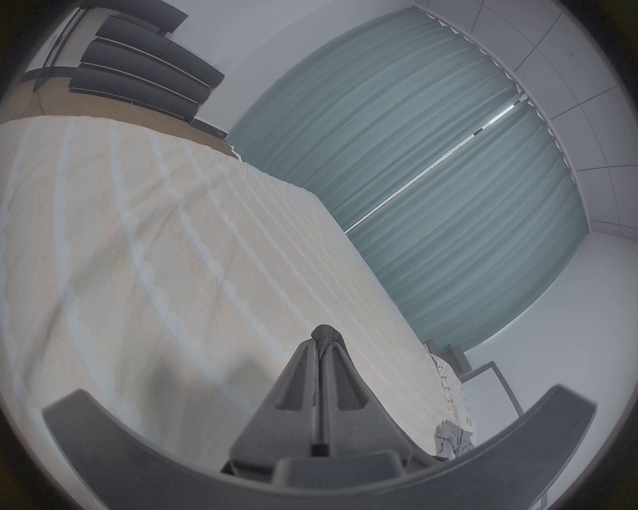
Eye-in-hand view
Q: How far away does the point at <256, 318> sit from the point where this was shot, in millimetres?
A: 193 mm.
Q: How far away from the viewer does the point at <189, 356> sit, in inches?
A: 4.3 in.
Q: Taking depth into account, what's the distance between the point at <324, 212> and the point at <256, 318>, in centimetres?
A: 84.4 cm.
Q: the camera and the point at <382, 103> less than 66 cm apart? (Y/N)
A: N.
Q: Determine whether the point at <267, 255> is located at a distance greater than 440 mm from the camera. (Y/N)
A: N.
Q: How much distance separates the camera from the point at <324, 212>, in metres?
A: 0.968 m.
